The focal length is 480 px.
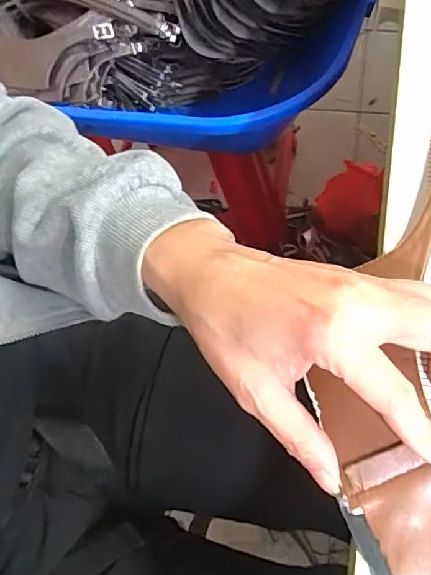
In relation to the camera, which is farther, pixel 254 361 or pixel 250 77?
pixel 250 77

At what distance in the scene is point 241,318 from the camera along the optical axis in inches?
7.93

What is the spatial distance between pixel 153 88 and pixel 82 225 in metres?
0.474

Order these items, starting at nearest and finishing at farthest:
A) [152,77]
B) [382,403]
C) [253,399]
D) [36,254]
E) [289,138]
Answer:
[382,403], [253,399], [36,254], [152,77], [289,138]

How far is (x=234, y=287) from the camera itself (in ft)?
0.677

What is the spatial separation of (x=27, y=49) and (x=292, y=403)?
0.523 metres

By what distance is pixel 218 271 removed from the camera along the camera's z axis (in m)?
0.215

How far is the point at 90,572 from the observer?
348 mm

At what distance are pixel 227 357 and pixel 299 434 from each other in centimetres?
4.5

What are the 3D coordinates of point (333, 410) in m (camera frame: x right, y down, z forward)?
(0.057, 0.057, 0.226)

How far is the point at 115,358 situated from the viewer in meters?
0.358

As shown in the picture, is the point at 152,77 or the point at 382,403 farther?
the point at 152,77

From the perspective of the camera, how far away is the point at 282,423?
0.684 ft

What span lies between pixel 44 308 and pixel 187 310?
149 mm

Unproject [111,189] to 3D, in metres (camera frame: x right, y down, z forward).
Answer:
(-0.049, -0.050, 0.251)

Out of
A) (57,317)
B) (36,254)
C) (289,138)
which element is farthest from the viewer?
(289,138)

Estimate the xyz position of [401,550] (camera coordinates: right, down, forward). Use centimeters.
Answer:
(7.7, 10.7, 19.6)

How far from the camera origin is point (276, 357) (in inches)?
7.90

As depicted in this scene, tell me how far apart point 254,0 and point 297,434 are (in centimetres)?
47.7

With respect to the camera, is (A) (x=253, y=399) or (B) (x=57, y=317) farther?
(B) (x=57, y=317)

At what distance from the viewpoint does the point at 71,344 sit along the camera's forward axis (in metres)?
0.353

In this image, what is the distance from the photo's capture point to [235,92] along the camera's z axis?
67.4 cm
